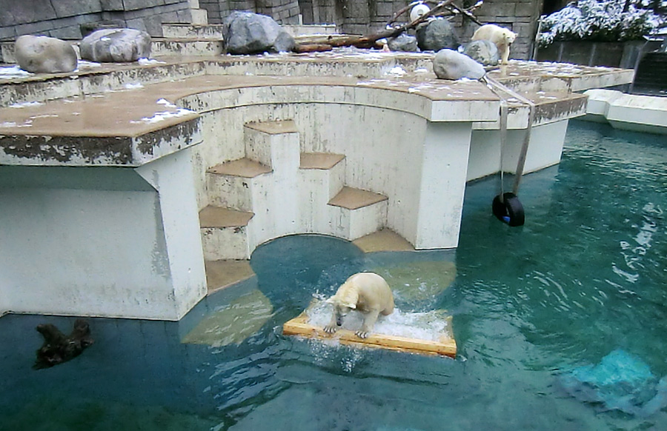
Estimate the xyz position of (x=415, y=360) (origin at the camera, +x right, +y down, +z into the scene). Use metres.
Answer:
(0.67, 1.18, 3.83)

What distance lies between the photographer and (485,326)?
4.23 m

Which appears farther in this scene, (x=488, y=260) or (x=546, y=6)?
(x=546, y=6)

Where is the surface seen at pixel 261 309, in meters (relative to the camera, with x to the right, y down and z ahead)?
(-0.67, 0.88, 4.41)

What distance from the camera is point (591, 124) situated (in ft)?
39.5

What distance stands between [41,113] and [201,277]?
191cm

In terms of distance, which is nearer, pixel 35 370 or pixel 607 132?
pixel 35 370

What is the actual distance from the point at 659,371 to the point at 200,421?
3594 mm

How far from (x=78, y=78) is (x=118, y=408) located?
3.35m

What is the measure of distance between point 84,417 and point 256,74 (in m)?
5.09

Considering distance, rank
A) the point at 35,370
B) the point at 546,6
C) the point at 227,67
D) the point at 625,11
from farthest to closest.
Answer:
the point at 546,6, the point at 625,11, the point at 227,67, the point at 35,370

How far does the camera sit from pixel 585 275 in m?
5.08

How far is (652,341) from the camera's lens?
4113mm

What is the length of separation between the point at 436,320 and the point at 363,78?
3663 mm

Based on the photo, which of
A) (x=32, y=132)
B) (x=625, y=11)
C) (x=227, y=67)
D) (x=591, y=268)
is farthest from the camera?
(x=625, y=11)

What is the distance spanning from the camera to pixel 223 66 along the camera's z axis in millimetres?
6867

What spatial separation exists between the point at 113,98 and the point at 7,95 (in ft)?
2.83

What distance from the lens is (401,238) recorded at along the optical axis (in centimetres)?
577

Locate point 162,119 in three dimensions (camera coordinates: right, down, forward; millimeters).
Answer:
(-1307, -734, 3592)

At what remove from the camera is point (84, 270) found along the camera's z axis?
13.3 feet

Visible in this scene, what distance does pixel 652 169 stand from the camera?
28.1 feet

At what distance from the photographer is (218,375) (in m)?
3.65

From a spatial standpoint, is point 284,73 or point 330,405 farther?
point 284,73
